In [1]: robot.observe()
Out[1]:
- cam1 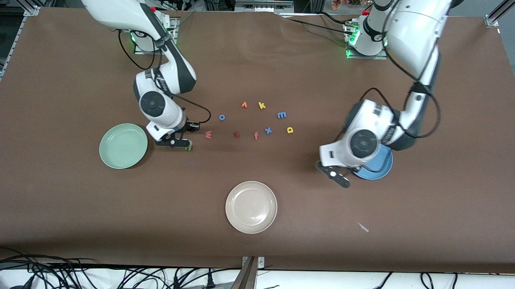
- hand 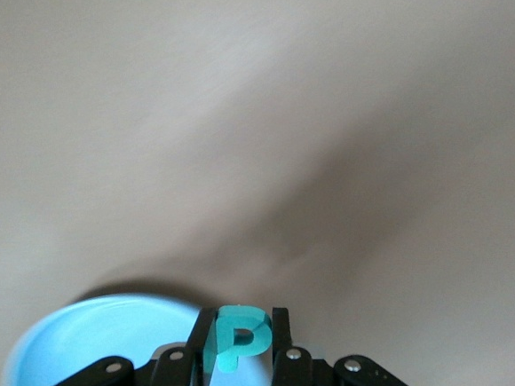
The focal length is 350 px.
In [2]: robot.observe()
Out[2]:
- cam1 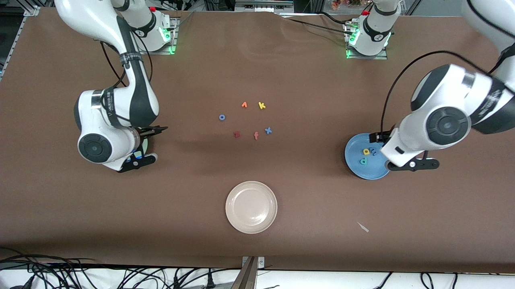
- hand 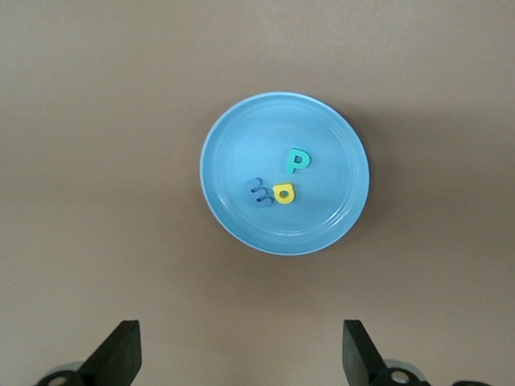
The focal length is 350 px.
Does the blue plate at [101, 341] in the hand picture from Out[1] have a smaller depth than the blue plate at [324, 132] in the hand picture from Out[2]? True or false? True
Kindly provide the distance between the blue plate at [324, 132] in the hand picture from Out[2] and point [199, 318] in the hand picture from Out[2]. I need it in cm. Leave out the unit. 33.9
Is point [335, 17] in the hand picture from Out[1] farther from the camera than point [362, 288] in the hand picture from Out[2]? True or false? False
